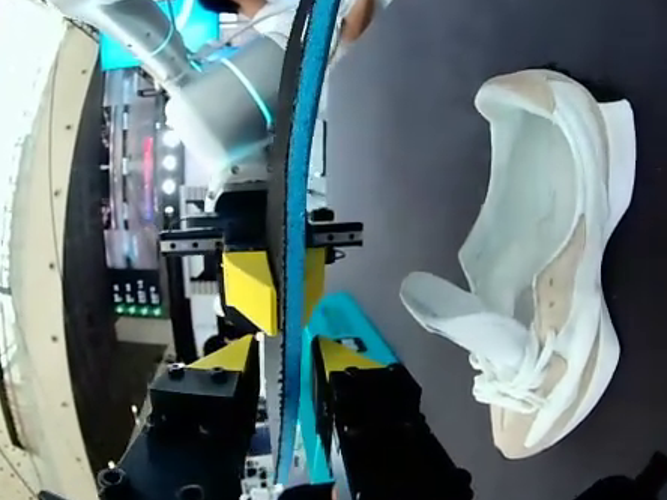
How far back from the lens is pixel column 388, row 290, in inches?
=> 23.0
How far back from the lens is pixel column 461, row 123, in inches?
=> 13.6
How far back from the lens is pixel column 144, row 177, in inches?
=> 211.9
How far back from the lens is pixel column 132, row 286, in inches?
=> 228.2
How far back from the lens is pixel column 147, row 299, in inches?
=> 234.6
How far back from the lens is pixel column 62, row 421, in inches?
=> 148.8
